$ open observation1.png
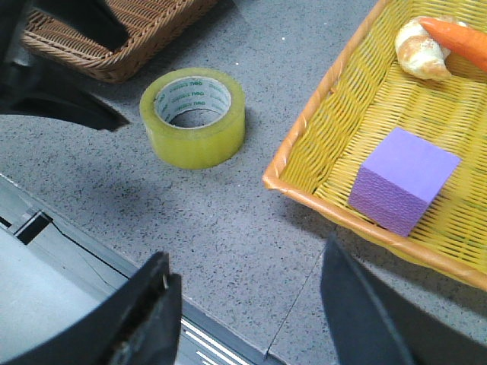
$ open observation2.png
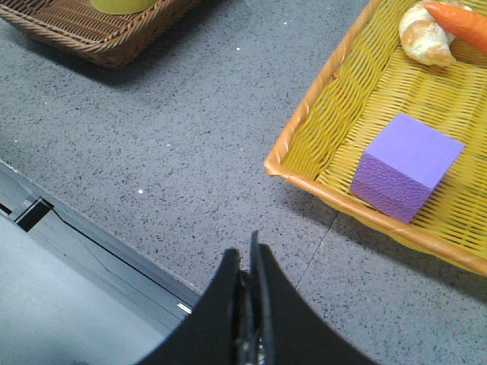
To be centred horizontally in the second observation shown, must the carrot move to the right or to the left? left
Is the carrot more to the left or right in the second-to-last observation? right
